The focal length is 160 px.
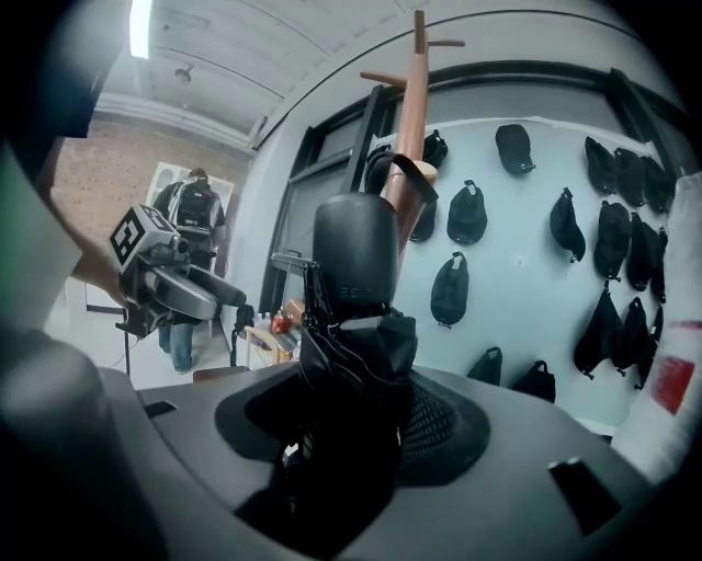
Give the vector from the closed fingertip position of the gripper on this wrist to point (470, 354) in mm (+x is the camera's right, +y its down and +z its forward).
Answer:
(445, 218, 409)

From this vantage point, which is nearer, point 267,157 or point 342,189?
point 342,189

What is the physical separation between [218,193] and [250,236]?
1108 mm

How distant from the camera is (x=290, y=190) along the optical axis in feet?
4.82

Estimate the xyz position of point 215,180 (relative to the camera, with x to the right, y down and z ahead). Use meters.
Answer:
(-1.754, -1.304, 1.571)

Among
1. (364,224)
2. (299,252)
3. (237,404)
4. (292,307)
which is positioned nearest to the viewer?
(237,404)

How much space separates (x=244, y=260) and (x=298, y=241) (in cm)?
60.4

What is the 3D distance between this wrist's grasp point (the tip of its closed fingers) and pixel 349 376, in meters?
0.04

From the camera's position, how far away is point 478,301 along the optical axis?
522mm

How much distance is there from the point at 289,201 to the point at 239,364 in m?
1.57

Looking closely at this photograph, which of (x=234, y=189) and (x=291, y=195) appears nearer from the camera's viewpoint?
(x=291, y=195)

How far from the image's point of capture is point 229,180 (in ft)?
5.98

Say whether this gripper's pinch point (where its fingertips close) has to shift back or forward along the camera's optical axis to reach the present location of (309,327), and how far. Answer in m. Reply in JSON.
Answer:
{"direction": "back", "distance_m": 0.027}

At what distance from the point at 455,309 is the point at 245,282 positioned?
1644 mm

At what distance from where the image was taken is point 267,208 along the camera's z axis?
1413 millimetres

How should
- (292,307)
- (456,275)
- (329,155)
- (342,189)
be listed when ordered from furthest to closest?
(329,155) → (342,189) → (456,275) → (292,307)

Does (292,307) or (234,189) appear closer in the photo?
(292,307)

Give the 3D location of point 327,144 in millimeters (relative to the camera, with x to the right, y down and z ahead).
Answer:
(-260, -1429, 1423)

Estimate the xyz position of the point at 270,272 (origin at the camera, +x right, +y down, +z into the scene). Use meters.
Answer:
(-0.818, -0.095, 1.556)

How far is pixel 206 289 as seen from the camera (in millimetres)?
203

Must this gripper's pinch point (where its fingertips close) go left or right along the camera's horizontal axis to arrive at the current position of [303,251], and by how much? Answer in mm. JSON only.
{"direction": "left", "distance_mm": 357}

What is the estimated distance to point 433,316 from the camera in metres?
0.62

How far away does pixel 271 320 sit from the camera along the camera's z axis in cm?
139.3

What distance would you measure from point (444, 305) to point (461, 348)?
18.9 centimetres

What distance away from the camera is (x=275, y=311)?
5.290ft

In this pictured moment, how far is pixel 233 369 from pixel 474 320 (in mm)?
1252

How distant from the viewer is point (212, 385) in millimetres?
54
